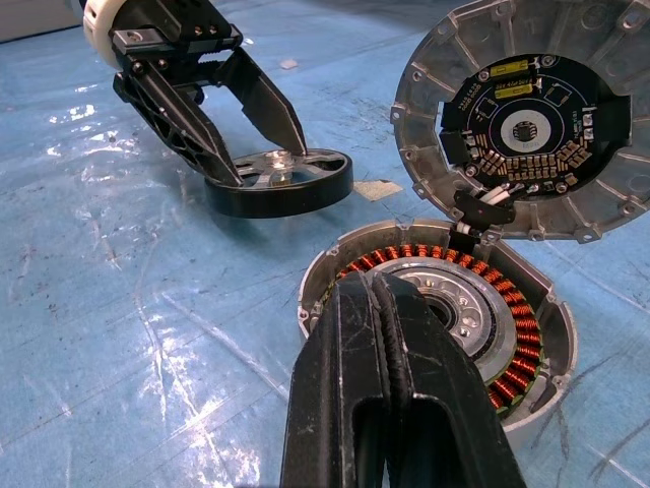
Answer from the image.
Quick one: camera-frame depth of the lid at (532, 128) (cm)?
13.1 centimetres.

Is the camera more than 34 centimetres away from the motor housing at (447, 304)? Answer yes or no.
No.

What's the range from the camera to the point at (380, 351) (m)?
0.069 metres.

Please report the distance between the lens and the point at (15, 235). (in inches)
9.2 inches.

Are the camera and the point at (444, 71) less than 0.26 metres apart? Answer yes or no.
Yes.

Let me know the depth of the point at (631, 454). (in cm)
13.3 centimetres.

